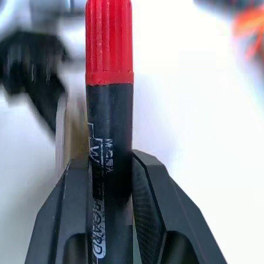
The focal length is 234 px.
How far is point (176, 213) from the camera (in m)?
0.06
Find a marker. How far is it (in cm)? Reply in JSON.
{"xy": [109, 39], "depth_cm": 8.2}
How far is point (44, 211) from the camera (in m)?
0.07
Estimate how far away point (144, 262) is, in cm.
7.4
